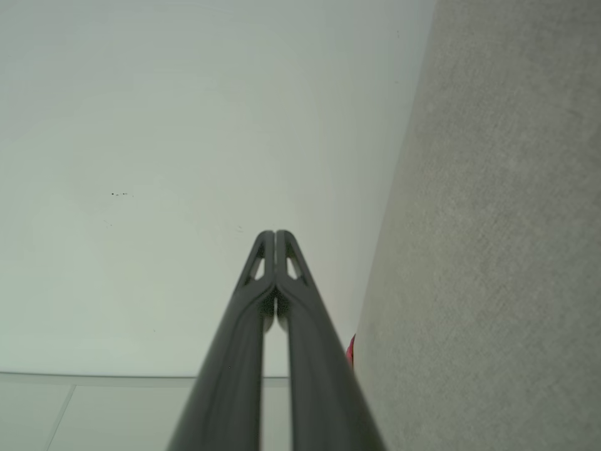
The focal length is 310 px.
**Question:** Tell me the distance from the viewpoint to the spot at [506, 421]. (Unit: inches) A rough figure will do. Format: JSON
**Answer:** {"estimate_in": 7}

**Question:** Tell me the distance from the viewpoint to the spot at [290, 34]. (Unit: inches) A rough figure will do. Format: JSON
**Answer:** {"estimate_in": 18}

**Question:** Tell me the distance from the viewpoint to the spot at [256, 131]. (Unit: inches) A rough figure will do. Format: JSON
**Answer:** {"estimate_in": 21}

